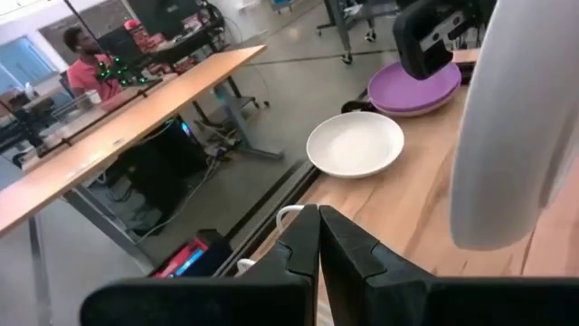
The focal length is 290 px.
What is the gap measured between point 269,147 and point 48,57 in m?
2.995

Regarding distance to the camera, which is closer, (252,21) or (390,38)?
(390,38)

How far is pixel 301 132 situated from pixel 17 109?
2.193 metres

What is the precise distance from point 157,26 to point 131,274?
2046 millimetres

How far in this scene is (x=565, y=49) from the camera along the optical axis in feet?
0.294

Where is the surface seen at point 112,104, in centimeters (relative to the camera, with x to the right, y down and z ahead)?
(-141.4, -48.1, 229.1)

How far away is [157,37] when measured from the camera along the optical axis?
264.6 centimetres

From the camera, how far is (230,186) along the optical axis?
2.326 meters

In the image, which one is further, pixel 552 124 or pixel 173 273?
pixel 173 273

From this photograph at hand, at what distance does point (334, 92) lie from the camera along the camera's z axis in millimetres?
2895

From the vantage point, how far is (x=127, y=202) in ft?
6.731

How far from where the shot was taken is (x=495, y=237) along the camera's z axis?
0.440 feet

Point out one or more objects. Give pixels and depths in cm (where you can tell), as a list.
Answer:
- purple plate [418, 86]
- white bowl [355, 144]: 63.2 cm

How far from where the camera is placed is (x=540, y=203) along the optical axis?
0.421ft

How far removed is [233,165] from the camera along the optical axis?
2.555 m

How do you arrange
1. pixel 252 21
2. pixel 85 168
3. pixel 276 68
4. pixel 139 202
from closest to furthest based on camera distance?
pixel 85 168 → pixel 139 202 → pixel 276 68 → pixel 252 21

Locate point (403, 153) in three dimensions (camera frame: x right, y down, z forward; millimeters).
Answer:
(216, -24, 566)

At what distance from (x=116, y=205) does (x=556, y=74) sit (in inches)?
92.51
